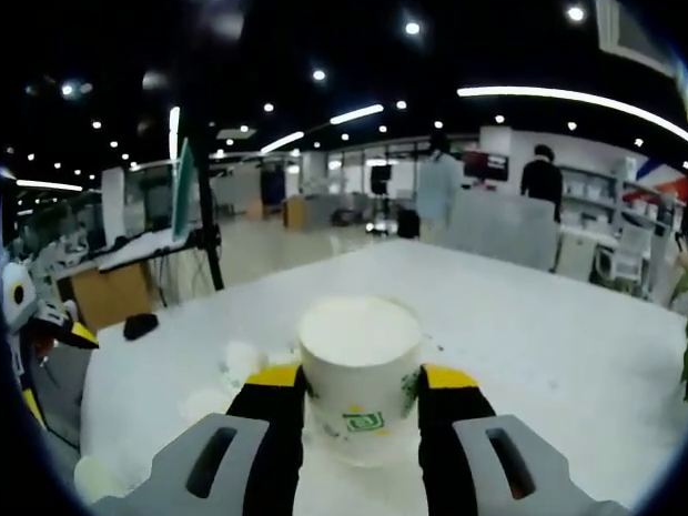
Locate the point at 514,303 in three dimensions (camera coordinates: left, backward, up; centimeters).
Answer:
(-40.1, -44.2, -10.7)

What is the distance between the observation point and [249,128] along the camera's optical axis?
176.50 inches

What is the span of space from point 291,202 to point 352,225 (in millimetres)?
1432

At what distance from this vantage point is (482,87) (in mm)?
2143

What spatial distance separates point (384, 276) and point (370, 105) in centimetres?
417.3

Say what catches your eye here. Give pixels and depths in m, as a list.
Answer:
- white paper cup [358, 375]: 0.073 m
- white table [547, 358]: 0.251 m

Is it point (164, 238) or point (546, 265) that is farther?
point (546, 265)

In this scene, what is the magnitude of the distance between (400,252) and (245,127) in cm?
518.2

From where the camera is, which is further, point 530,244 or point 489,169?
point 489,169

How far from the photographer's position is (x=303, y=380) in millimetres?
93

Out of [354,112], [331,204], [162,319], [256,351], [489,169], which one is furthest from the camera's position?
[331,204]

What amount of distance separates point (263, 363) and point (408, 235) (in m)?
4.167

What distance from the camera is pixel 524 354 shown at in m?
0.278

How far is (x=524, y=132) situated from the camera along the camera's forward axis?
3.072 metres

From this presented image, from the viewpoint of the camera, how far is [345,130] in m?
5.027

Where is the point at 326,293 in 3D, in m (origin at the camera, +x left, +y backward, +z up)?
(0.041, -0.550, -0.084)

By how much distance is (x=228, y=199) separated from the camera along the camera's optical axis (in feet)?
16.547

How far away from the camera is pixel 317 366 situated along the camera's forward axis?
0.079m
